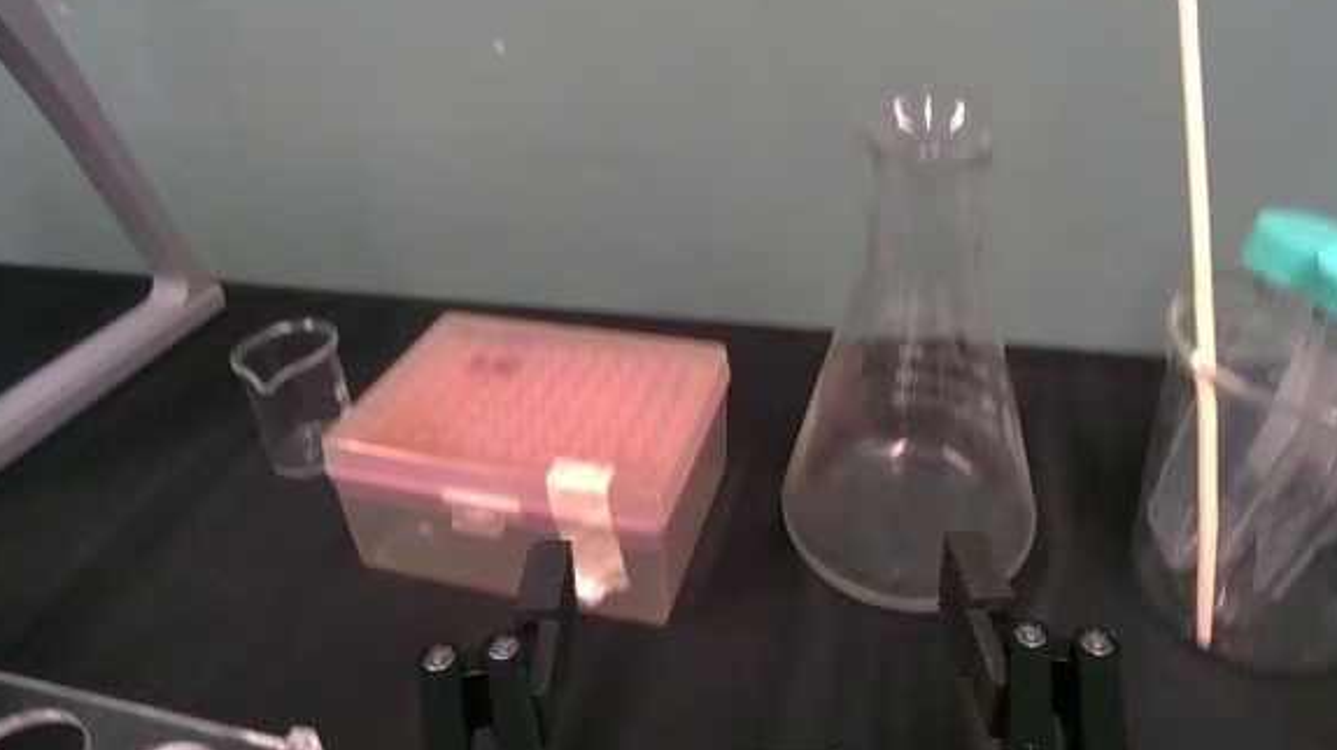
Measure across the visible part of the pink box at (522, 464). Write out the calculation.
Physical size ≈ 9.6 cm
Opposite edges: (497, 592), (551, 323)
Size in the image = √((551 - 497)² + (592 - 323)²) = 274 px
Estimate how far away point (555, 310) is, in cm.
45.6
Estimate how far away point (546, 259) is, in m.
0.773
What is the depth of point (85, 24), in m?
0.765
